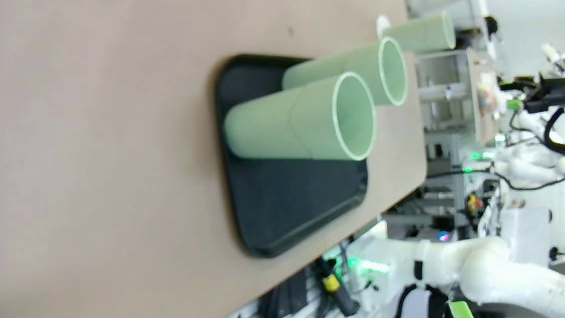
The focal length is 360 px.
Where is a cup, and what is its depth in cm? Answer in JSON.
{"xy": [321, 120], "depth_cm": 32.6}
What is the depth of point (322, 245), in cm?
58.0
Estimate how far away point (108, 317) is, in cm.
28.7
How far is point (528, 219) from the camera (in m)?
2.033
